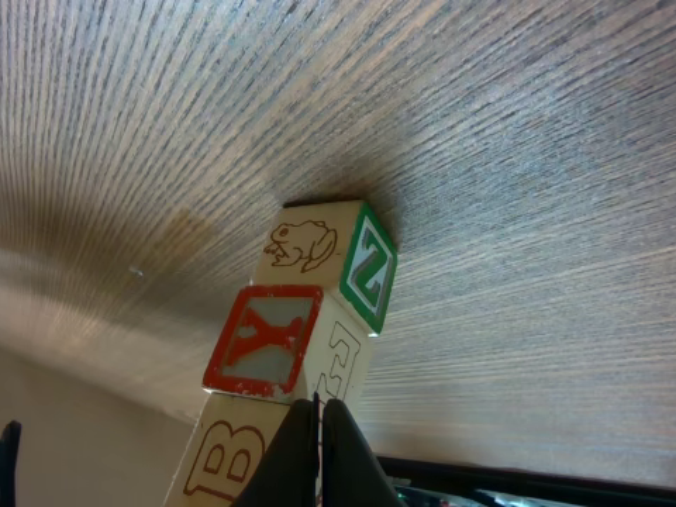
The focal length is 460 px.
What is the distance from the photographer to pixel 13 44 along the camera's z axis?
11.5 centimetres

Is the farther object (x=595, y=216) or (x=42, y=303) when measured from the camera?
(x=42, y=303)

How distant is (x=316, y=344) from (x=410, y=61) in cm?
6.6

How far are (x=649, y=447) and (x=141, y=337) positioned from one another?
34.1 centimetres

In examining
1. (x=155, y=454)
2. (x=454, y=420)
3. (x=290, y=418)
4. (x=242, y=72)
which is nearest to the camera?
(x=290, y=418)

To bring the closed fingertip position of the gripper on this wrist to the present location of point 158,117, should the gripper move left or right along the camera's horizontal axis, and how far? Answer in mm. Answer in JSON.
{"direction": "left", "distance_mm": 46}

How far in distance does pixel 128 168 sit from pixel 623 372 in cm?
20.0

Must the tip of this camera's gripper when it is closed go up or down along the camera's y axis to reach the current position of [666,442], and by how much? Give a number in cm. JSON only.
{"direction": "down", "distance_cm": 6.0}

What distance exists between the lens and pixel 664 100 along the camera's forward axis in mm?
84

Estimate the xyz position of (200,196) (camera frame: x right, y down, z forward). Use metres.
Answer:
(-0.047, -0.020, 0.154)

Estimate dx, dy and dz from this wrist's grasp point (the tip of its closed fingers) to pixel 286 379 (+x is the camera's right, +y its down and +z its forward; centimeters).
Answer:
(-0.8, -0.6, 1.0)

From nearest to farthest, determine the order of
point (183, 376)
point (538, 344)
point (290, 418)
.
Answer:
point (290, 418)
point (538, 344)
point (183, 376)

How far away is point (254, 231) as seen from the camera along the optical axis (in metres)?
0.165

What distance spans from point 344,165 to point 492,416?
0.708 ft

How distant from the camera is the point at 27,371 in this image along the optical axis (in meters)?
0.753

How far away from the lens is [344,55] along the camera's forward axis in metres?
0.094

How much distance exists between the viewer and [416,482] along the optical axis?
0.486 meters

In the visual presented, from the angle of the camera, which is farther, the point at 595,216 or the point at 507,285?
the point at 507,285

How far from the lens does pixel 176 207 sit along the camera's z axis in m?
0.165

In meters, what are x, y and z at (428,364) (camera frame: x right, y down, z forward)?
(0.045, 0.056, 0.232)

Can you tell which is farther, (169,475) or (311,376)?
(169,475)

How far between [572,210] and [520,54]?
4.7 cm

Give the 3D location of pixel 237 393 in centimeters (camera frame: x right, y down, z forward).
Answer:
(-2.4, 3.4, 10.8)

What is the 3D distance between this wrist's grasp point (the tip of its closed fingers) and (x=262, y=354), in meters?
0.024

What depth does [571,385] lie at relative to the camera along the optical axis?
0.672ft

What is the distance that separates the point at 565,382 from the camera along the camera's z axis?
0.204 meters

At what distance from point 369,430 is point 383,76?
1.237 ft
